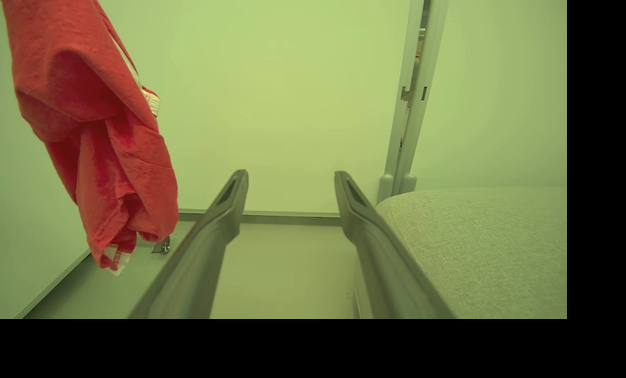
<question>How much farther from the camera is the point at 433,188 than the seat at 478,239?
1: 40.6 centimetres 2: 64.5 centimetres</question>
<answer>1</answer>
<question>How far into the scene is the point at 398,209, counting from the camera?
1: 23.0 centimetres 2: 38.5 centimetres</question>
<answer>2</answer>
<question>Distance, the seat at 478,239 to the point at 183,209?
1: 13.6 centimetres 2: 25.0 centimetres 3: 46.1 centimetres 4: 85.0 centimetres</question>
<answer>4</answer>
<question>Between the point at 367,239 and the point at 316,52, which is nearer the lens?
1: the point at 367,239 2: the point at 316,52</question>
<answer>1</answer>
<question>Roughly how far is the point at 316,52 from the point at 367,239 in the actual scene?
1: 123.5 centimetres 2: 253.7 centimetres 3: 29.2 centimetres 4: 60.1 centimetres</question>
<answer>4</answer>
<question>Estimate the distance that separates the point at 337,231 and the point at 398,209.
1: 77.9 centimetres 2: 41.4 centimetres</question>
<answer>2</answer>
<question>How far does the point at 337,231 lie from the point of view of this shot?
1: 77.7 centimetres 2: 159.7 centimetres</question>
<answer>1</answer>
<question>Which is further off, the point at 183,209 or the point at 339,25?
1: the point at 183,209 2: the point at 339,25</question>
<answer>1</answer>
